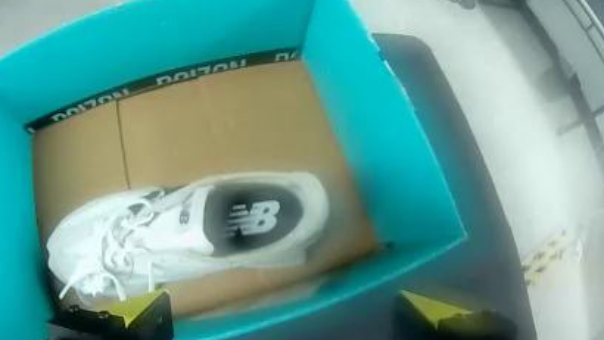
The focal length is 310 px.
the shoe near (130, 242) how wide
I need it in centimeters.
7.0 cm
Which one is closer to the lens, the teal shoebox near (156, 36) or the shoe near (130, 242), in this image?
the shoe
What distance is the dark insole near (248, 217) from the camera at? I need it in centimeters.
29.3 cm
